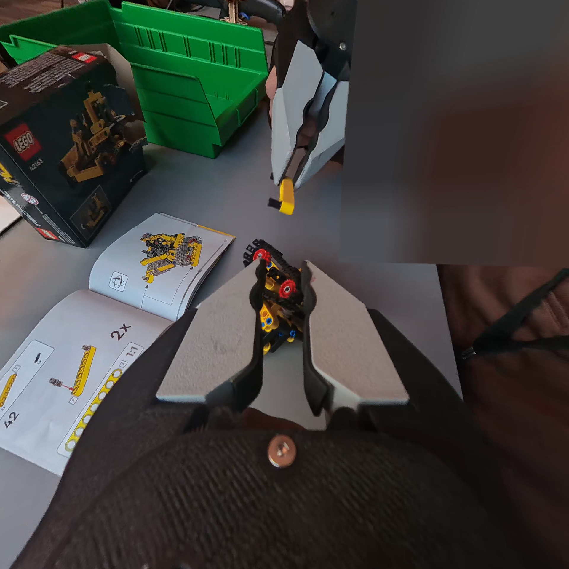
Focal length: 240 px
Query: nearer the camera? the surface at (x=37, y=25) or the surface at (x=120, y=227)
Result: Closer: the surface at (x=120, y=227)
Query: nearer the camera? the surface at (x=123, y=412) or the surface at (x=138, y=28)
Result: Closer: the surface at (x=123, y=412)
Query: nearer the camera? the surface at (x=159, y=232) or the surface at (x=568, y=279)
Result: Closer: the surface at (x=568, y=279)
Query: depth of the surface at (x=133, y=141)
(Unit: centimetres)
Result: Roughly 28.8 cm.
